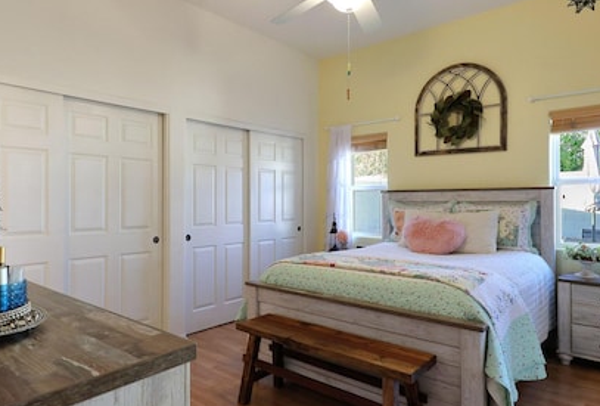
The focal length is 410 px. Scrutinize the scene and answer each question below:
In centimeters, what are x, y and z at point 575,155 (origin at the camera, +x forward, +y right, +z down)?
(344, 220, -38)

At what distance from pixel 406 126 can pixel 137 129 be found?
101 inches

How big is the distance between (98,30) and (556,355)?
409 centimetres

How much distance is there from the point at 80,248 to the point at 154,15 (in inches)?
75.1

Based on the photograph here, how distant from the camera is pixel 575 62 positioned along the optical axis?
11.0 ft

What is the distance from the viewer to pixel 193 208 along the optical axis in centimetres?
362

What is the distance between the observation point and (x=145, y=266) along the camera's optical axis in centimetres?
326

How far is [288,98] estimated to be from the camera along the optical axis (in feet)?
14.7

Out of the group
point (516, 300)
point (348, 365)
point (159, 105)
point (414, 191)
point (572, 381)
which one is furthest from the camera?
point (414, 191)

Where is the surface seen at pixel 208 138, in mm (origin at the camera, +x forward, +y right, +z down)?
(3752, -851, -599)

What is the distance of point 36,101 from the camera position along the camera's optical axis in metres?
2.60

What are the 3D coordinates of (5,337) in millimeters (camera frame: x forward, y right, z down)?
(826, -618, 281)

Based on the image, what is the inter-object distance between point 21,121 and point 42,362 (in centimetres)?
238

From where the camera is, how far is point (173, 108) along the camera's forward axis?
133 inches

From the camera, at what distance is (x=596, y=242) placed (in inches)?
131

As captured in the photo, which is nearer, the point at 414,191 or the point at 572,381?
the point at 572,381

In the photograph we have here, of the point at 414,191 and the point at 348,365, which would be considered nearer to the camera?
the point at 348,365

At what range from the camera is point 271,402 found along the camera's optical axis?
2.39 m

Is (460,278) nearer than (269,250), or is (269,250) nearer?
(460,278)

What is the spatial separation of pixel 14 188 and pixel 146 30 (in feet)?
5.14

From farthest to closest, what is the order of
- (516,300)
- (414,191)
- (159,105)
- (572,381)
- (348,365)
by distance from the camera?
(414,191) > (159,105) > (572,381) > (516,300) > (348,365)

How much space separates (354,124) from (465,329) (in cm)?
304

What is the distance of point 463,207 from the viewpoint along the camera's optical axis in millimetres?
3676
